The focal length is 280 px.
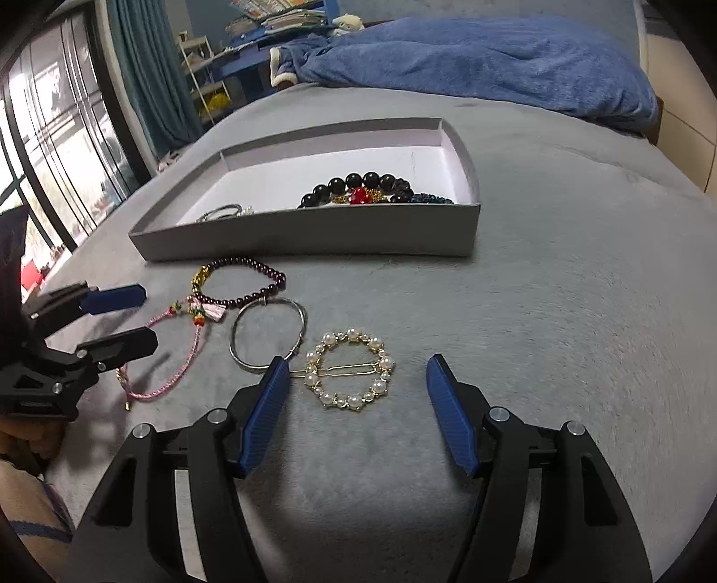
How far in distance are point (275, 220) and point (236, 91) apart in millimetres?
2286

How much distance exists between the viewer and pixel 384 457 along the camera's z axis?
93 mm

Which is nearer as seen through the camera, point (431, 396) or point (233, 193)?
point (431, 396)

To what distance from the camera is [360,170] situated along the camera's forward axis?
25.2 cm

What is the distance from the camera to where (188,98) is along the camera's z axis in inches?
54.79

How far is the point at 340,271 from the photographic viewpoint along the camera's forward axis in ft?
0.541

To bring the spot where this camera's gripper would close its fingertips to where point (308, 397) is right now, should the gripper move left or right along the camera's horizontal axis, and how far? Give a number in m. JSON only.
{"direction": "left", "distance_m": 0.022}

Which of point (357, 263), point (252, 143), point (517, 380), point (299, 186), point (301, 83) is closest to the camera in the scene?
point (517, 380)

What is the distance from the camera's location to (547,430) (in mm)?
65

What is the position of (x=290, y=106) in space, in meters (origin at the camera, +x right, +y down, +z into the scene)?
(-0.186, -0.533, 0.636)

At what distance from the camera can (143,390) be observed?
12.4 centimetres

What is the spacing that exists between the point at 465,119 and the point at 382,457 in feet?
1.586

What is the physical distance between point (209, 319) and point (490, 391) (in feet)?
0.522

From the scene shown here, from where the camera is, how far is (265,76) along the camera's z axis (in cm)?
145.4

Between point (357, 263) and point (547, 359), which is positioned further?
point (357, 263)

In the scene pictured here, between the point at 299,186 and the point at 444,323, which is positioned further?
the point at 299,186

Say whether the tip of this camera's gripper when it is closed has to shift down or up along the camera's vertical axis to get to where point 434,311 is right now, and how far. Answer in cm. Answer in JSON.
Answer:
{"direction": "up", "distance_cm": 2.8}

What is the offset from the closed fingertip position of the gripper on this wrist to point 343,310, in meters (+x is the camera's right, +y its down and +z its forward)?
(-0.007, -0.028, 0.015)

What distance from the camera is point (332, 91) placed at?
2.433 ft

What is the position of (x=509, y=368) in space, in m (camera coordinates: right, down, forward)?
(0.070, 0.034, 0.107)

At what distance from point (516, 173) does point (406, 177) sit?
0.395 ft

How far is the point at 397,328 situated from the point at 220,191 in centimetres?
28.1

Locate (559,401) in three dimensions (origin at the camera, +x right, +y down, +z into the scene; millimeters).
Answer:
(91, 48, 90)

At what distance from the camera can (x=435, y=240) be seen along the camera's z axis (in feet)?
0.499

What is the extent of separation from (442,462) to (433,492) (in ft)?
0.042

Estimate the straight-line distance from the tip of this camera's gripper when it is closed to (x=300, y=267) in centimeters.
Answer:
7.8

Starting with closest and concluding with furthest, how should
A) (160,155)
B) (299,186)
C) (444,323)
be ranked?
1. (444,323)
2. (299,186)
3. (160,155)
